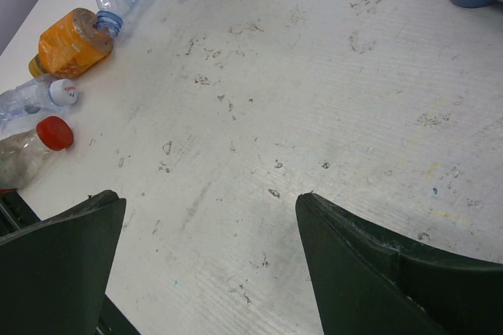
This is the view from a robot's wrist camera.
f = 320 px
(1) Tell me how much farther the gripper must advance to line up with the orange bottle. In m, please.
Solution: Around 0.273 m to go.
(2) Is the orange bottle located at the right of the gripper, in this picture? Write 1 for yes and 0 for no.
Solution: 0
